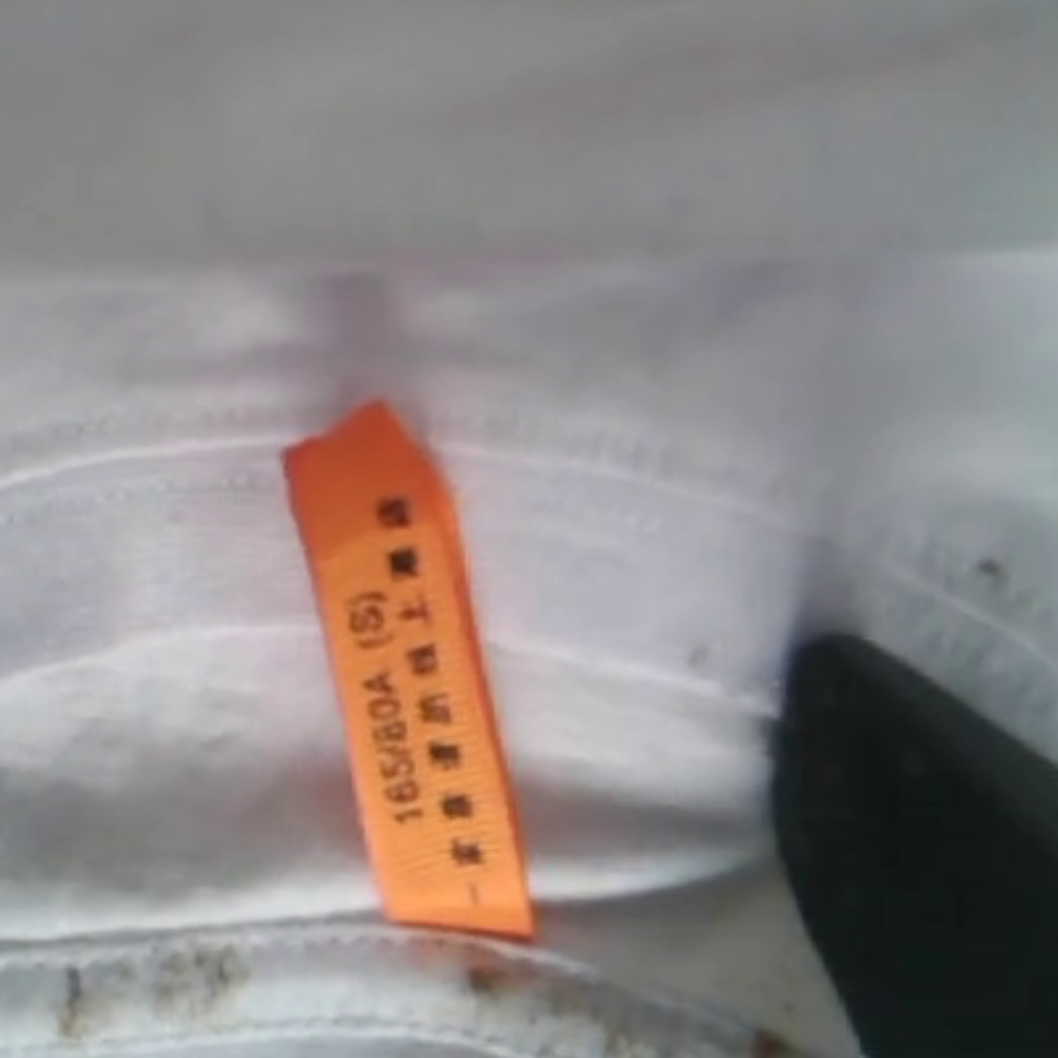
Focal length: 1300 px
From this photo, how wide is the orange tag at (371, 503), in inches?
0.5 in.
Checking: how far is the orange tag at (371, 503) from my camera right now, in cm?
10.8 cm.
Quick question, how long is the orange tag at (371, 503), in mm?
46 mm.
